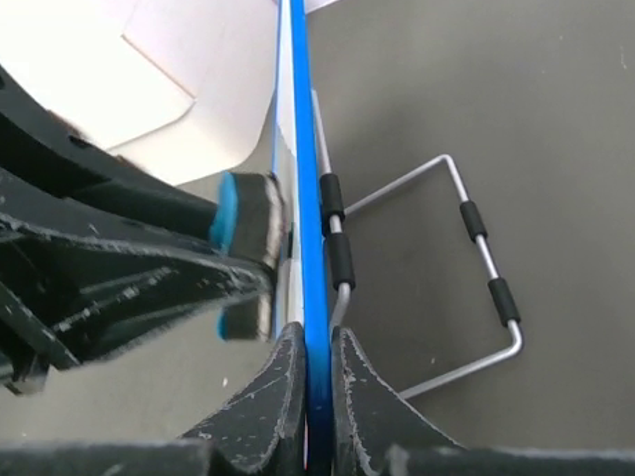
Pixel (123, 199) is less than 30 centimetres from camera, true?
Yes.

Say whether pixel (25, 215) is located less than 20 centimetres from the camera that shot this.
Yes.

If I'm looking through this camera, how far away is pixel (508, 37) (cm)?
About 39 centimetres.

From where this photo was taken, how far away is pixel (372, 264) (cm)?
About 36 centimetres.

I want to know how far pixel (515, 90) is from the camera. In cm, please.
About 36 centimetres.

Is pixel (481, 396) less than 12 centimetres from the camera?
No.

